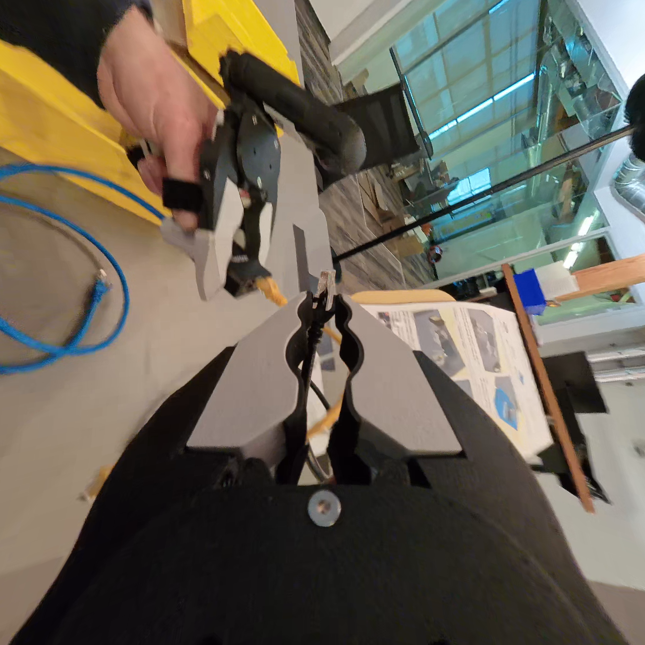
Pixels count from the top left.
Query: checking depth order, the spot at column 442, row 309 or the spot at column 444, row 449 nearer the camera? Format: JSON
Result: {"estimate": "spot at column 444, row 449"}
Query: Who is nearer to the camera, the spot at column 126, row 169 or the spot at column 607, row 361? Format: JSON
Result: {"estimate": "spot at column 126, row 169"}
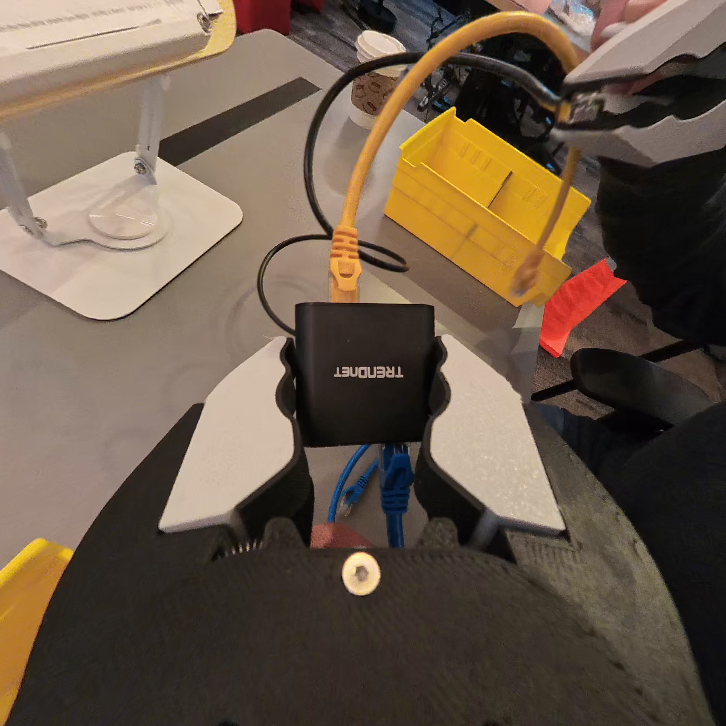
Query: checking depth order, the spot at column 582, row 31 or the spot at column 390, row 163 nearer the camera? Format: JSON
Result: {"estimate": "spot at column 390, row 163"}
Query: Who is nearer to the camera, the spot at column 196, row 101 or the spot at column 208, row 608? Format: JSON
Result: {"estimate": "spot at column 208, row 608"}
